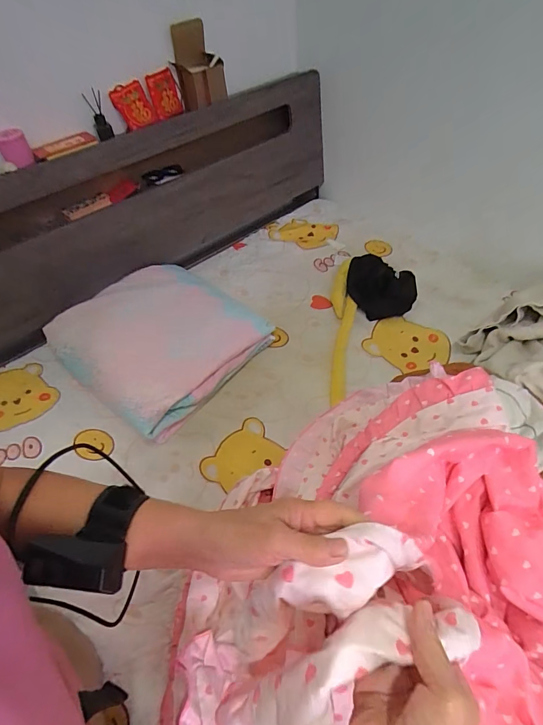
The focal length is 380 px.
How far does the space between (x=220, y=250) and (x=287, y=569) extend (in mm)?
1329

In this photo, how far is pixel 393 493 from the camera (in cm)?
45.4

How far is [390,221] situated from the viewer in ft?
4.702

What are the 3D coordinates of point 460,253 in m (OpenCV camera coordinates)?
(0.654, -0.376, 1.310)

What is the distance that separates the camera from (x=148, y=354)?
38.86 inches

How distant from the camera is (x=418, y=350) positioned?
112.2 centimetres

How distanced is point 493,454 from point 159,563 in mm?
534

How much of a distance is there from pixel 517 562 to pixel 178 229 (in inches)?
49.09

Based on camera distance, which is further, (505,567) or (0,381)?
(0,381)

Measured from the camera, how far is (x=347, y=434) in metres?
0.877

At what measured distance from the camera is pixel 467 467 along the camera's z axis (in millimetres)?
604

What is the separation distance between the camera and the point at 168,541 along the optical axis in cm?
29.2

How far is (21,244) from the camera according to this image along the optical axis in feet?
3.482

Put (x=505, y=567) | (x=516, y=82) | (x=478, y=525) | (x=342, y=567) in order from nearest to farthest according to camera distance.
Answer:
1. (x=342, y=567)
2. (x=505, y=567)
3. (x=478, y=525)
4. (x=516, y=82)

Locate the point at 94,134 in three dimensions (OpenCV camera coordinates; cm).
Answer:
(-49.3, -63.7, 105.4)

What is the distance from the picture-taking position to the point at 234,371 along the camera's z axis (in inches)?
41.87

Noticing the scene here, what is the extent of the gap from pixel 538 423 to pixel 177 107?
1331mm

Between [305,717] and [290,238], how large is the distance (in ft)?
4.721

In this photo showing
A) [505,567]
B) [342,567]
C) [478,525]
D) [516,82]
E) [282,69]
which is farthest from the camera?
[282,69]

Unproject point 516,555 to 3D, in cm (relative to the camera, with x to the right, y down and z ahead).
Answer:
(35.2, 27.8, 54.3)

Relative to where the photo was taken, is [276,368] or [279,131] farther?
[279,131]

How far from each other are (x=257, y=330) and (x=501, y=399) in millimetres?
629

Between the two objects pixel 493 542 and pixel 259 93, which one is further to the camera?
pixel 259 93
